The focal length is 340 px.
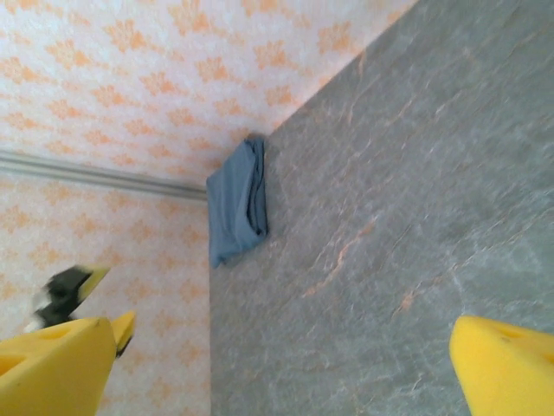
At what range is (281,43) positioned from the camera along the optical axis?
47.9 cm

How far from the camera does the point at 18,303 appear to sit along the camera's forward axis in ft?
2.102

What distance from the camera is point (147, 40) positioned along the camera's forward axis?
45.8 centimetres

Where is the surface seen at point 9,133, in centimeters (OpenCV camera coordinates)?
(-51.0, -13.5, 63.0)

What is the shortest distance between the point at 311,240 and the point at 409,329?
197mm

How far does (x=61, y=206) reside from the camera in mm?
735

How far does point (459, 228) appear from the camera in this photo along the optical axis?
32.9 cm

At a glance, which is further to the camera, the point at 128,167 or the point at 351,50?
the point at 128,167

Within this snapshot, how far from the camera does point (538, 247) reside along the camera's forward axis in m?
0.273

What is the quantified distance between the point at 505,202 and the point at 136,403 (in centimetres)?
75.7

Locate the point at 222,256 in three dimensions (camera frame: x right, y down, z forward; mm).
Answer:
(-121, 109, 711)

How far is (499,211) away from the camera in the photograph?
0.301 meters

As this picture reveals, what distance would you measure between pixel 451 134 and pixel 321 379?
0.350 meters

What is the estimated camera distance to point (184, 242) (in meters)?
0.869

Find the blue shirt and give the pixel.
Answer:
[235, 204]

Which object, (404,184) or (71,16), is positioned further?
(71,16)

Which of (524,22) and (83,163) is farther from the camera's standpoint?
(83,163)

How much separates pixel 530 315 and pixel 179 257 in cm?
73.5
